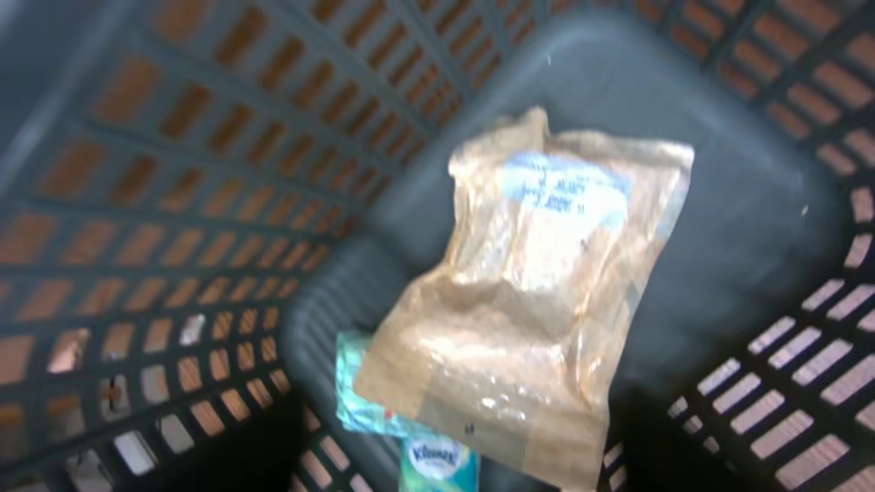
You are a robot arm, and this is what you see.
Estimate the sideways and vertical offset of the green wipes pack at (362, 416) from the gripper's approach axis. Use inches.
Left by 2.1 inches, down by 6.7 inches.
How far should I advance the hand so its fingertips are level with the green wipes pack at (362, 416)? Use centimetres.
15.6 centimetres.
